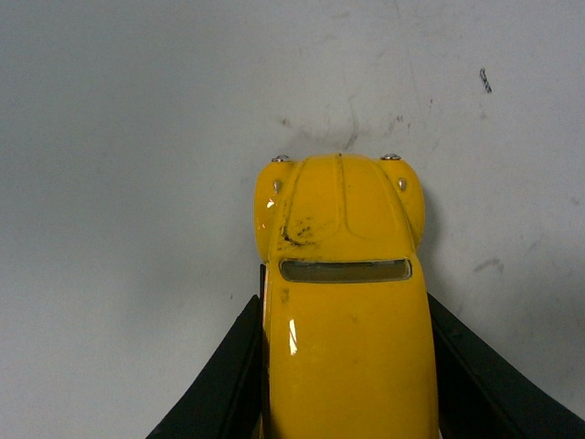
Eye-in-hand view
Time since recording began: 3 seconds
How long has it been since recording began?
It has been 3 seconds since recording began.
Work out how far the toy at (x=343, y=229) is from the camera's viewpoint. Give it in inches. Format: JSON
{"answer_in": 3.5}
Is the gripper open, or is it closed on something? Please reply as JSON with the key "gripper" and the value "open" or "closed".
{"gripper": "closed"}
For this image, determine the depth of pixel (x=225, y=95). Give it in inches. Format: JSON
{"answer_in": 5.2}
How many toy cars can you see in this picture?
There is one toy car.
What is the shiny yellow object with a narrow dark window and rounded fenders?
It is a toy car shaped like a Beetle.
